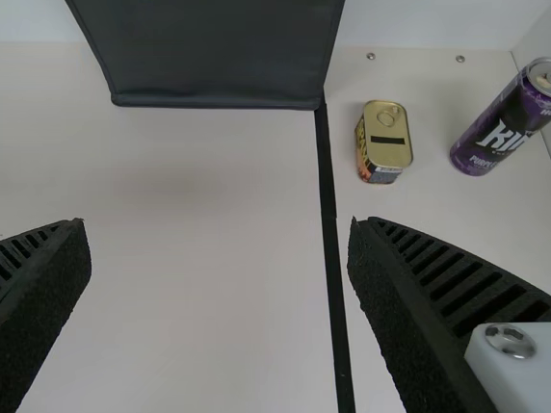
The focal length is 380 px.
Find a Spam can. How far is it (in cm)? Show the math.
Position in the image: (381, 132)
Edge pixels: (382, 101), (386, 183)
Size in pixels = sqrt((386 - 382)^2 + (183 - 101)^2) = 82 px
Actual size: about 11.0 cm
Distance from the camera = focal length * actual size / size in pixels = 380 * 11.0 / 82 = 51.0 cm
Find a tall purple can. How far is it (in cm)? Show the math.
Position in the image: (522, 109)
Edge pixels: (493, 102), (530, 137)
Size in pixels = sqrt((530 - 493)^2 + (137 - 102)^2) = 51 px
Actual size: about 5.4 cm
Distance from the camera = focal length * actual size / size in pixels = 380 * 5.4 / 51 = 40.2 cm
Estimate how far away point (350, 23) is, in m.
0.571
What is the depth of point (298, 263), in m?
0.449
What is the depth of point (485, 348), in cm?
6.1
